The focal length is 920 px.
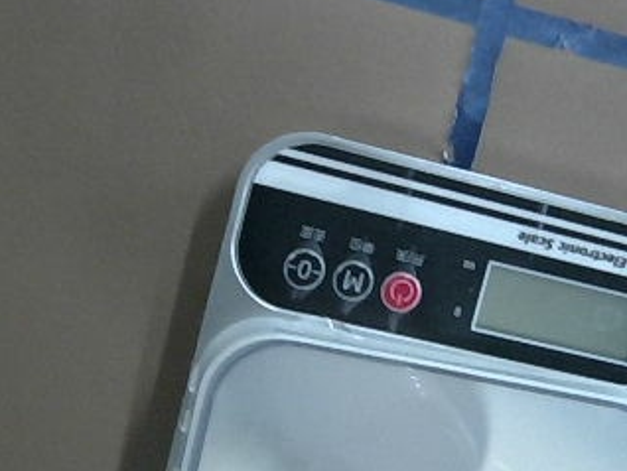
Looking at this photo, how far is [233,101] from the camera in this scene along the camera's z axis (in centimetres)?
27.5

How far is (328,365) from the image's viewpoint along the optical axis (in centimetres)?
25.0

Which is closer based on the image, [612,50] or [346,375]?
[346,375]

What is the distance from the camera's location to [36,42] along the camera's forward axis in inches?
10.49

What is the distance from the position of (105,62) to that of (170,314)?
7.6 centimetres

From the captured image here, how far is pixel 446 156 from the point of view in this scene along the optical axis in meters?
0.285

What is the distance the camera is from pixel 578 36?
288 mm

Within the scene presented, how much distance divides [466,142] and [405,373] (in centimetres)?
7.8

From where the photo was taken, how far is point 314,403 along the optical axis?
250mm

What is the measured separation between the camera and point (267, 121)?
10.88 inches

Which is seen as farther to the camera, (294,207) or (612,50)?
(612,50)

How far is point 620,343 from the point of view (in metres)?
0.276

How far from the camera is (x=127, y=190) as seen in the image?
0.272 meters

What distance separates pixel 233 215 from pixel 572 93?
115 mm

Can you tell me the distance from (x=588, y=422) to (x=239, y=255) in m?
0.112

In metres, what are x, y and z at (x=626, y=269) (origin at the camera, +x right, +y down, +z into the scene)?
(0.094, 0.010, 0.274)

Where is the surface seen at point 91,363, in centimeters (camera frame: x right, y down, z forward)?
(-6.6, 3.8, 27.4)

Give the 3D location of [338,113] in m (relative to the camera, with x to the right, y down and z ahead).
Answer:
(0.008, -0.037, 0.279)

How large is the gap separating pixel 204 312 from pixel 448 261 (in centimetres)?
7.5

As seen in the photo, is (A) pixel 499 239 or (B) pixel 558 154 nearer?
(A) pixel 499 239

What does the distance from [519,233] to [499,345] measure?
1.34 inches
